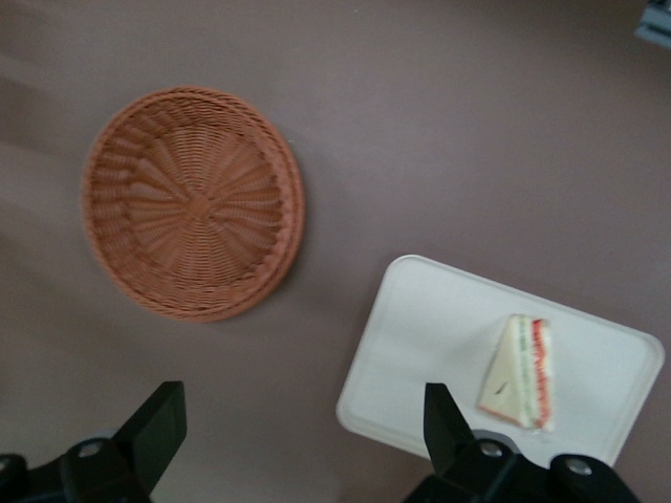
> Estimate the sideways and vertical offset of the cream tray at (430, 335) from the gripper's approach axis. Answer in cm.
Right 13.9 cm, down 11.8 cm
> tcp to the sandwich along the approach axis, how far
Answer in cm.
Roughly 33.2 cm
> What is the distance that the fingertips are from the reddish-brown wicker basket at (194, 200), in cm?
Roughly 44.5 cm
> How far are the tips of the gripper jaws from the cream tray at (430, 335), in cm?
Roughly 41.6 cm
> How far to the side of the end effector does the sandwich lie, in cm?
Right 24.8 cm
